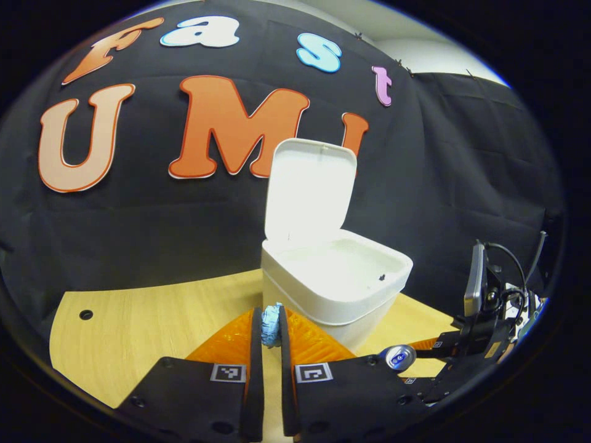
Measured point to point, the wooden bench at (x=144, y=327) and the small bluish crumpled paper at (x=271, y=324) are seventeen inches apart.
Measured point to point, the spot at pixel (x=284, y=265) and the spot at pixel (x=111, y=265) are nineteen inches apart.
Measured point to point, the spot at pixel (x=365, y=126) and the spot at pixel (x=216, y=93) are twenty-one inches apart.
